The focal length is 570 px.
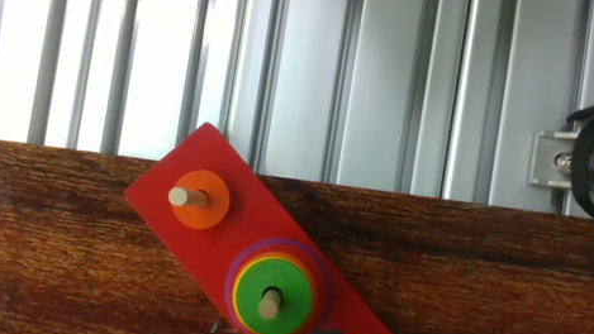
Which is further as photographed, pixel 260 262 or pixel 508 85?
pixel 508 85

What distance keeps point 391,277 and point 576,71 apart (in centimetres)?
14.7

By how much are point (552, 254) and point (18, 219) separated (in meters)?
0.283

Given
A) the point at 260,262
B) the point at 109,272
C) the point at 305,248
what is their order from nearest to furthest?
the point at 260,262 → the point at 305,248 → the point at 109,272

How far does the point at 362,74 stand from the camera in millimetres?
310

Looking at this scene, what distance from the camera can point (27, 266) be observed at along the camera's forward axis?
0.993ft

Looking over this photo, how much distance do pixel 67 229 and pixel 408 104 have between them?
19.4cm

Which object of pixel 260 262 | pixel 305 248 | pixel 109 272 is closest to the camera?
pixel 260 262

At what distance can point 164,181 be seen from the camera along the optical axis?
11.50 inches

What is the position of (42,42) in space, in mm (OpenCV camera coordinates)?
(-140, -68, 314)

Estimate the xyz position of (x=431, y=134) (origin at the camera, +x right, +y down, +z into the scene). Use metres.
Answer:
(0.071, -0.017, 0.307)

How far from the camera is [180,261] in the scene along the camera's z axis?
0.290 meters

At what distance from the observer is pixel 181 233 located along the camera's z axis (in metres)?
0.290

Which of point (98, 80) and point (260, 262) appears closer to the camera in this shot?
point (260, 262)

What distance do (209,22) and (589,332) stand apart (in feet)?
0.847

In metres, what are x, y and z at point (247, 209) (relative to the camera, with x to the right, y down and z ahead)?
(-0.025, 0.022, 0.291)

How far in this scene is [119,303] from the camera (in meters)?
0.301

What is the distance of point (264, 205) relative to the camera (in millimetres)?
290

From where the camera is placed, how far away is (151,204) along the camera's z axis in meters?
0.292

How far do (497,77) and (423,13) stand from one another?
52mm

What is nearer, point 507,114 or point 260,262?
point 260,262

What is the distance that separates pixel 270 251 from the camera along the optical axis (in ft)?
0.894

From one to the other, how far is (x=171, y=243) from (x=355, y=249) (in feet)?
0.313
